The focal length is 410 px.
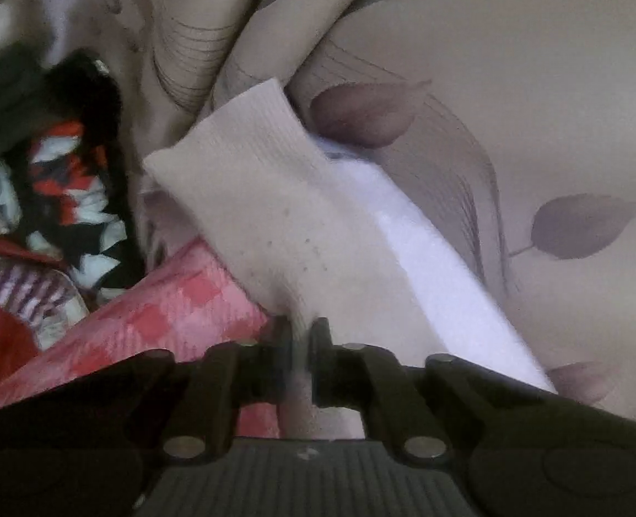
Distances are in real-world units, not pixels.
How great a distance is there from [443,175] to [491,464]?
24.3 centimetres

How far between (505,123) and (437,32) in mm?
72

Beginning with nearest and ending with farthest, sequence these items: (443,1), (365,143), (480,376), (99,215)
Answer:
(480,376), (443,1), (365,143), (99,215)

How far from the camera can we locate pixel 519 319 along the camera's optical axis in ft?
0.915

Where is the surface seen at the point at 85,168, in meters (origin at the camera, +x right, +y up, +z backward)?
(-0.196, 0.072, -0.296)

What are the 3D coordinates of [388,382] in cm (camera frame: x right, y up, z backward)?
(1.5, -2.7, -8.4)

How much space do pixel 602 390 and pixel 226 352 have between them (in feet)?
1.197

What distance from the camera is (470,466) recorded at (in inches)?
2.16

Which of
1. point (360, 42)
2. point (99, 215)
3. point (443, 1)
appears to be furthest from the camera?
point (99, 215)

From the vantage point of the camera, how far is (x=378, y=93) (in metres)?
0.238

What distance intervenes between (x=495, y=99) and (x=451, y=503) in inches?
8.87

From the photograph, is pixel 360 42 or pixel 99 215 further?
pixel 99 215

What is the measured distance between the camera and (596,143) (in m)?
0.202

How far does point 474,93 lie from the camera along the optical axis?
21.5 centimetres

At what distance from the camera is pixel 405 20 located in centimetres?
19.1

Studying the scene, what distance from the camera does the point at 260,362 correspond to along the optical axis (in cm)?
10.2

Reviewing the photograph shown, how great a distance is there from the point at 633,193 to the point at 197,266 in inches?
10.56

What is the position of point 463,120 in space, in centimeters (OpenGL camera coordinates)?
(9.2, 8.5, -23.3)

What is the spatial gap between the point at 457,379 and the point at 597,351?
0.299 metres

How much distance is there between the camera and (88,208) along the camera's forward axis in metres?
0.309

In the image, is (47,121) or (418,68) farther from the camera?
(47,121)

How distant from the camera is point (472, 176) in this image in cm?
26.2
